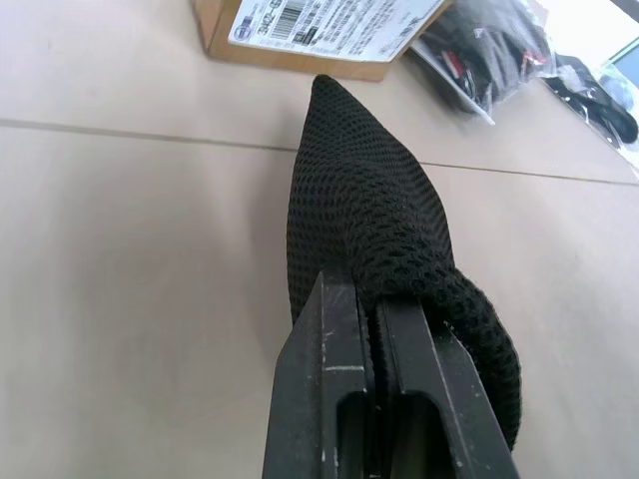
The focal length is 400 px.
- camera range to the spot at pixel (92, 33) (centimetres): 17.8
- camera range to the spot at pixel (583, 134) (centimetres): 46.8
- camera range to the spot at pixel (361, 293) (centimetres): 7.2
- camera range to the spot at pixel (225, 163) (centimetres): 18.5
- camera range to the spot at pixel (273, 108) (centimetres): 21.7
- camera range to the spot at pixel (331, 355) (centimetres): 6.0
